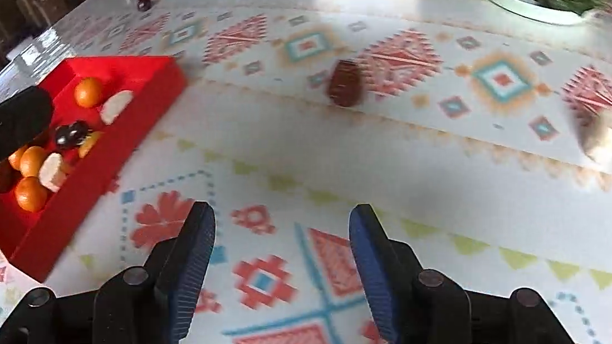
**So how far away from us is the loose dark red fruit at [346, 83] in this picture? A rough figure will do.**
23 cm.

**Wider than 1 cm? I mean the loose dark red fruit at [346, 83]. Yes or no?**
Yes.

